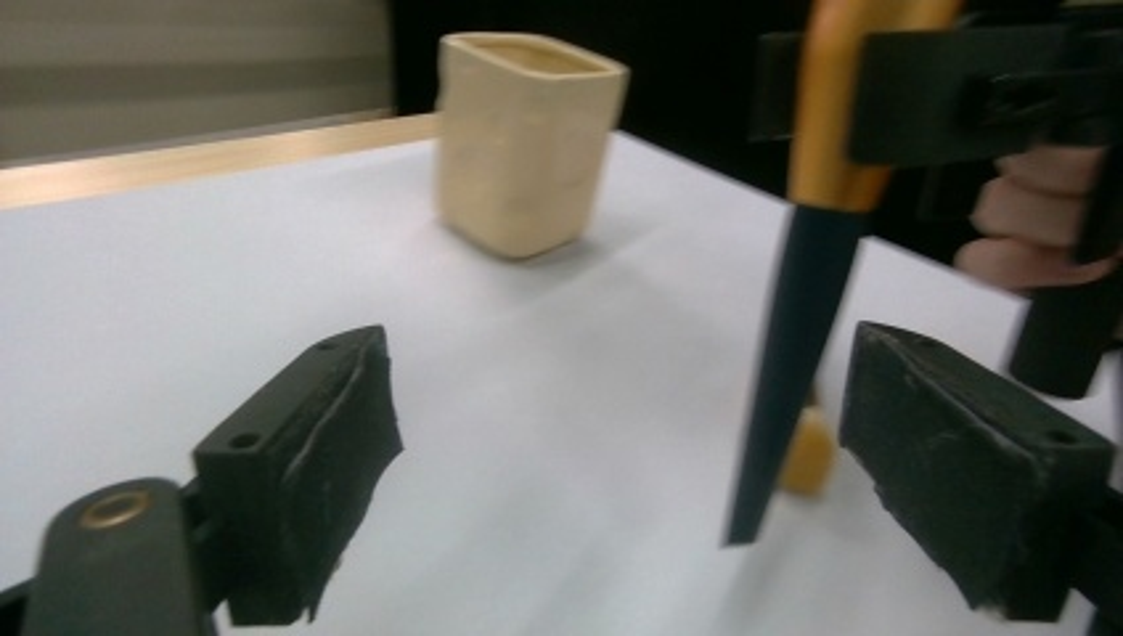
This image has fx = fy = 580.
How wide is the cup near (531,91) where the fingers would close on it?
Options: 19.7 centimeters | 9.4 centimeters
9.4 centimeters
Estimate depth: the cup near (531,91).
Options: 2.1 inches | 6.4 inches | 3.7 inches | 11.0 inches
11.0 inches
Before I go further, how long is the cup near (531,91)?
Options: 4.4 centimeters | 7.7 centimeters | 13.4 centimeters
13.4 centimeters
